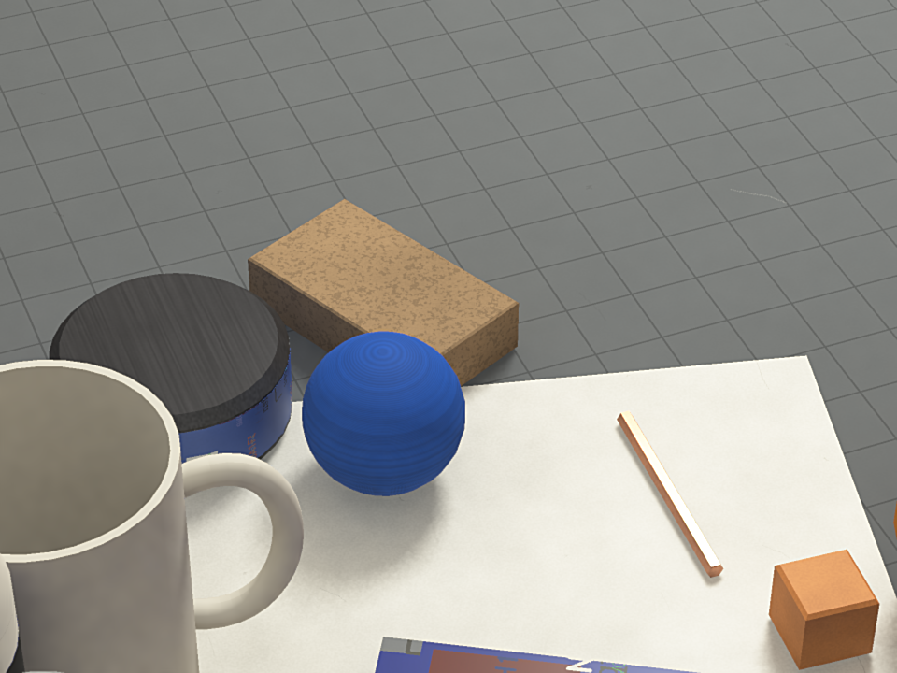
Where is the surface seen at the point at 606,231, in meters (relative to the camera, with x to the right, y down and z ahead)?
(0.062, -0.041, 1.034)

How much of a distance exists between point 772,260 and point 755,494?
13.3 centimetres

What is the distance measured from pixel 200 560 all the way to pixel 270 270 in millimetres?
132

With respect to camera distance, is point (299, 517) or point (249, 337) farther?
point (249, 337)

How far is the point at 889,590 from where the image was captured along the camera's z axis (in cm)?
88.5

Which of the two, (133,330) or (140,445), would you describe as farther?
(133,330)

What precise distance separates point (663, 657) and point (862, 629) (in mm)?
65

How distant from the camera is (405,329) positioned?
95.2 centimetres

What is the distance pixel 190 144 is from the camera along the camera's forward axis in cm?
107.7

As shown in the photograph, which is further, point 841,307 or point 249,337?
point 841,307

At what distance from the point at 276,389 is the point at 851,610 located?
0.215 meters

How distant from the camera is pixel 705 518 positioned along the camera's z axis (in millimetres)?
911

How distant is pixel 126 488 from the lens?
0.838 meters

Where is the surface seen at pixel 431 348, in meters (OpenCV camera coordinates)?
(-0.006, 0.004, 0.904)

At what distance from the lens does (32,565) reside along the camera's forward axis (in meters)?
0.750

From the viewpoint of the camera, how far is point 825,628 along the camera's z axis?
2.776 ft

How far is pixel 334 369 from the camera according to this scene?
89.1cm
